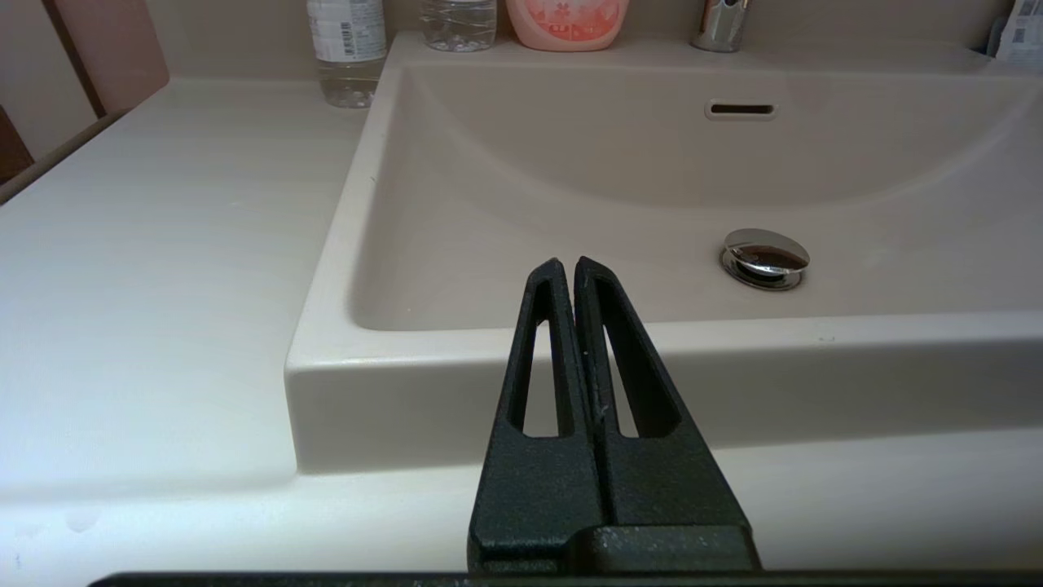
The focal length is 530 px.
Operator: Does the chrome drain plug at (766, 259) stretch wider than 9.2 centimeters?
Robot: no
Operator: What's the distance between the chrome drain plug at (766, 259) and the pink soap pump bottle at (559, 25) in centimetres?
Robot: around 25.6 centimeters
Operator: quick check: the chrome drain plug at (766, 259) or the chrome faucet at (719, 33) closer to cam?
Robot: the chrome drain plug
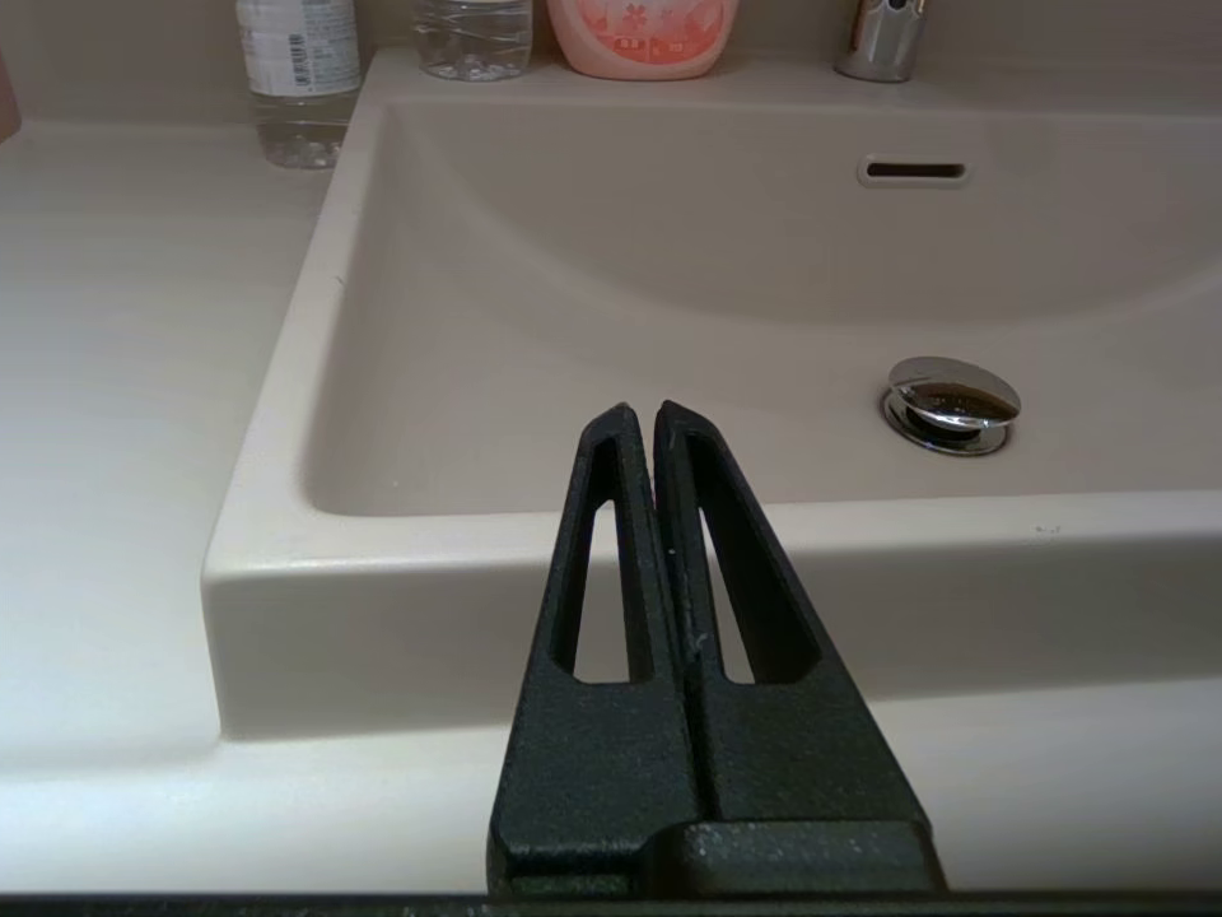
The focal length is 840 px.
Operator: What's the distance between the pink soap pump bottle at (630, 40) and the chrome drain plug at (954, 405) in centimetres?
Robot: around 25.6 centimeters
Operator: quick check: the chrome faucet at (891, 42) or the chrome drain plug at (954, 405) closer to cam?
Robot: the chrome drain plug
